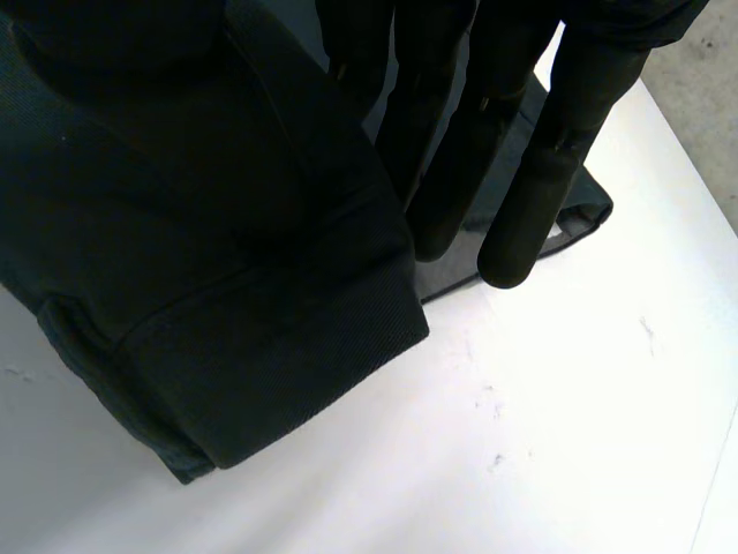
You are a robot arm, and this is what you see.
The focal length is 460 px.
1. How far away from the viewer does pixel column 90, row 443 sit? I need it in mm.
131 millimetres
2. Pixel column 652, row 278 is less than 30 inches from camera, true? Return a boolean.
True
